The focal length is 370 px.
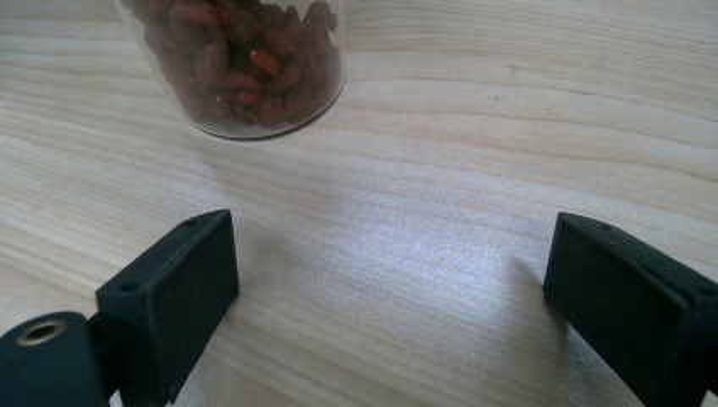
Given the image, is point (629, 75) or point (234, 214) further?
point (629, 75)

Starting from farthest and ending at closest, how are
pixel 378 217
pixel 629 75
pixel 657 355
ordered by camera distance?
1. pixel 629 75
2. pixel 378 217
3. pixel 657 355

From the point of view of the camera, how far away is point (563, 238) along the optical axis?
8.0cm

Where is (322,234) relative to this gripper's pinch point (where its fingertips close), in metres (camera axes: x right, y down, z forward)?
(-0.019, 0.003, -0.005)

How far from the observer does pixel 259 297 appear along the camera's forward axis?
3.87 inches

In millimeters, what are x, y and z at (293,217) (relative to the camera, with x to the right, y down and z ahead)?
(-19, 4, 110)

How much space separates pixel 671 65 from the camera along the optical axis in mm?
141

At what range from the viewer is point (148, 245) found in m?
0.10

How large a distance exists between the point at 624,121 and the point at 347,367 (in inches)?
4.88

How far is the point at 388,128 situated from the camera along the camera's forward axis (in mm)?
126

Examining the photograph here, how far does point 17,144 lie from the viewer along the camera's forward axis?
0.12m

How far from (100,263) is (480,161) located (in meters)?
0.12

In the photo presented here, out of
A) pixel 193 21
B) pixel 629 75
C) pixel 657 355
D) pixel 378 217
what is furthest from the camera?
pixel 629 75

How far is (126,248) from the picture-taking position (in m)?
0.10

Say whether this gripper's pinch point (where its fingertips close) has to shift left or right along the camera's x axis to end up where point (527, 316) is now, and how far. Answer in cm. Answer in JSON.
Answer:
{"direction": "right", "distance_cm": 3.5}

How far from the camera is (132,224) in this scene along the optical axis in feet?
0.36

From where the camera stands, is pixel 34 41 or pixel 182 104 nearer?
pixel 182 104

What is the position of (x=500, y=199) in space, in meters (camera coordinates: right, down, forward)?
(0.044, -0.001, 0.113)

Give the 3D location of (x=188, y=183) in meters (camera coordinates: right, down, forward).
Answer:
(-0.053, -0.006, 0.115)

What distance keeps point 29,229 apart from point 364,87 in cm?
11.5

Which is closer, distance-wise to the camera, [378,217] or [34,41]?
[378,217]

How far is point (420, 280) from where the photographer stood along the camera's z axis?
0.10 meters

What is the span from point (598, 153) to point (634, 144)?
14 millimetres

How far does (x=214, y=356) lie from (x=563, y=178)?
11.4 cm

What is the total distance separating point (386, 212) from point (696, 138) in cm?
11.0

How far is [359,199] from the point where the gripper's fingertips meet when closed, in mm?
11

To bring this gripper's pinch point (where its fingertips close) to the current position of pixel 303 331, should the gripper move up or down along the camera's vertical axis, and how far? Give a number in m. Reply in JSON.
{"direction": "down", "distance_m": 0.026}
